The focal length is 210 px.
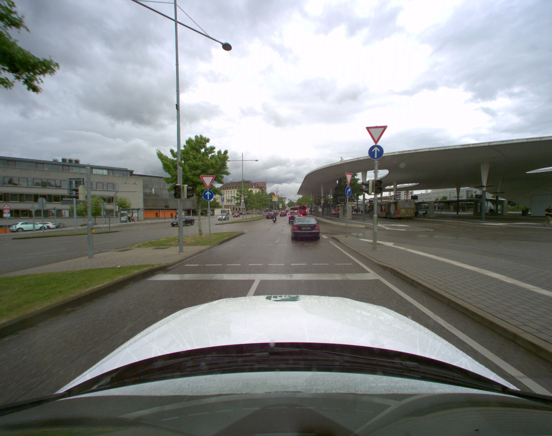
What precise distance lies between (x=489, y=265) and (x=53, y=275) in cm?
1111

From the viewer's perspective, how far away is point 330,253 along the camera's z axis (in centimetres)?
784

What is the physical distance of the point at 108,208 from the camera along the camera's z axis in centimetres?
5059

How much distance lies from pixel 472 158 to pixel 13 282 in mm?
34101

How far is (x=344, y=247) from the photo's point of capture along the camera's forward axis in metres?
8.98

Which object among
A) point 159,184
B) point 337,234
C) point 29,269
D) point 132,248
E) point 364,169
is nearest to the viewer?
point 29,269

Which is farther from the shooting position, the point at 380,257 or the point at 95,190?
the point at 95,190

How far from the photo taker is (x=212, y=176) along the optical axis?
37.4ft

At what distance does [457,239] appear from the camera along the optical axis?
423 inches

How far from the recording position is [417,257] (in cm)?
635

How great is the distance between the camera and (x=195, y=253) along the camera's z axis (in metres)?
8.39

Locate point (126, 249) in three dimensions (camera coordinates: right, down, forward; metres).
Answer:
(-7.48, 1.59, 10.07)

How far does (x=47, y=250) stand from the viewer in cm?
1058

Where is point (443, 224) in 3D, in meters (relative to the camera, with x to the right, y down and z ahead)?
(15.80, 0.74, 19.96)

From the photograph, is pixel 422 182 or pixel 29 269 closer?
pixel 29 269

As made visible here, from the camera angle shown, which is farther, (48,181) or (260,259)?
(48,181)

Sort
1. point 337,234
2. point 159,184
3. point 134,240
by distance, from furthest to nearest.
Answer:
point 159,184, point 134,240, point 337,234

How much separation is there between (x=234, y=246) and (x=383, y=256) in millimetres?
6521

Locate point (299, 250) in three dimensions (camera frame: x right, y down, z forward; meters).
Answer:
(0.80, 1.38, 8.58)

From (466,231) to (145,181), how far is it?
254 ft

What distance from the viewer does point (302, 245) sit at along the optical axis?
985 cm

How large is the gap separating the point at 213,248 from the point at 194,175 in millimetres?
6109

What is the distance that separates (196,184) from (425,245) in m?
12.5
